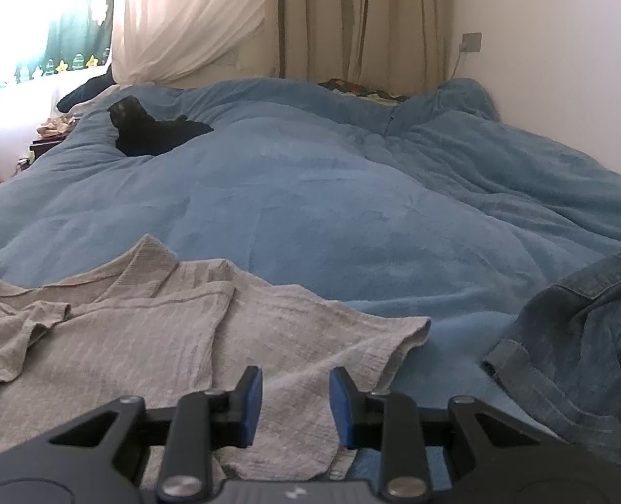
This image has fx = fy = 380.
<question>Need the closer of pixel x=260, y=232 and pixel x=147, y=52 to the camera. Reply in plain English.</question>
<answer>Comparing how far pixel x=260, y=232 and pixel x=147, y=52 are from the camera, the nearer is pixel x=260, y=232.</answer>
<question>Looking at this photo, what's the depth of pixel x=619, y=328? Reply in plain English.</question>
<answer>Looking through the camera, pixel x=619, y=328 is about 25.6 cm away.</answer>
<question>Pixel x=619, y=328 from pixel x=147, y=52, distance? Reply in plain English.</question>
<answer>The Euclidean distance from pixel x=619, y=328 to pixel x=147, y=52 measures 220.4 cm.</answer>
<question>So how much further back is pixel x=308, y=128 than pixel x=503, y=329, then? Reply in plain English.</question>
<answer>Measured from the camera, pixel x=308, y=128 sits behind pixel x=503, y=329 by 78.9 cm.</answer>
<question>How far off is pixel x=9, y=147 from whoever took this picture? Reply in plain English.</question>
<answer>Seen from the camera, pixel x=9, y=147 lies at a depth of 206.0 cm.</answer>
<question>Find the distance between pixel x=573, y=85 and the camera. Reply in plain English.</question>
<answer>Pixel x=573, y=85 appears at a camera distance of 96.7 cm.</answer>
